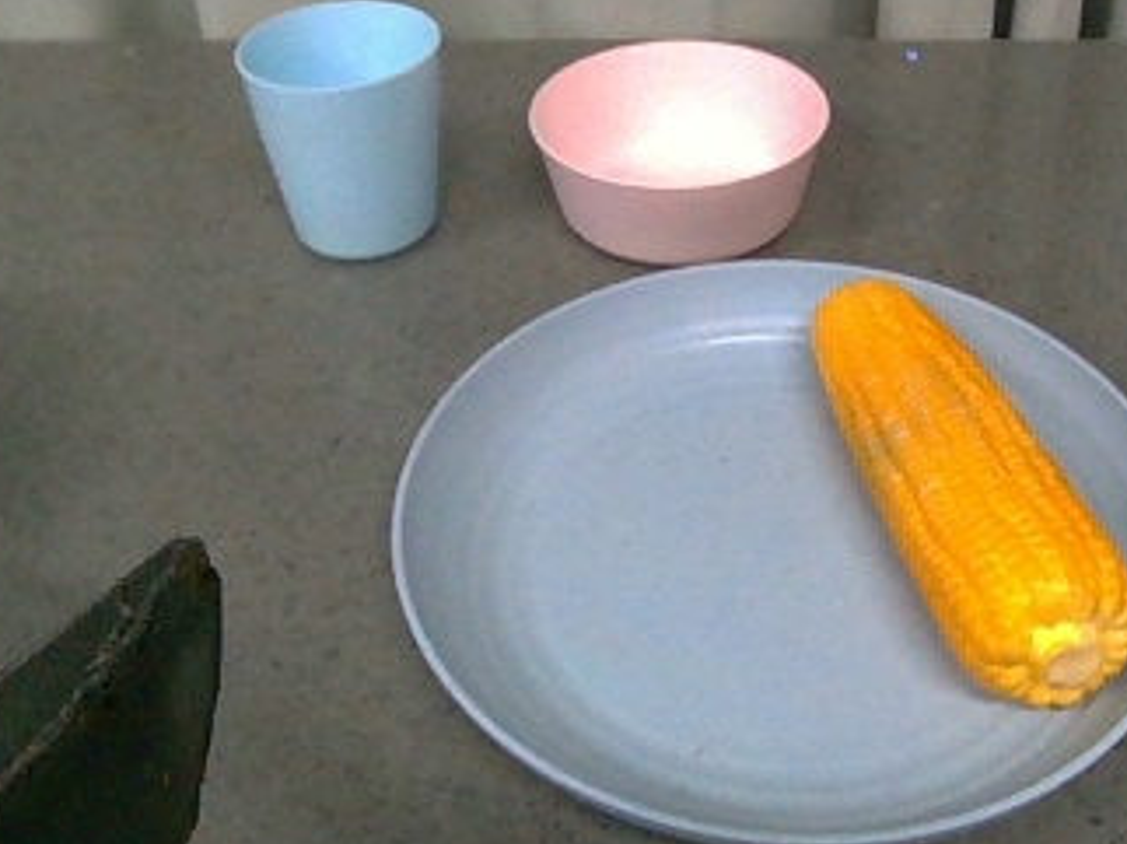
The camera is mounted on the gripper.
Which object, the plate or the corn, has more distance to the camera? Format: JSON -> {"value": "plate"}
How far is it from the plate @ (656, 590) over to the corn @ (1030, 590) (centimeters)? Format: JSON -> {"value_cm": 10.9}
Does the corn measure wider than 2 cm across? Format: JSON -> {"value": true}
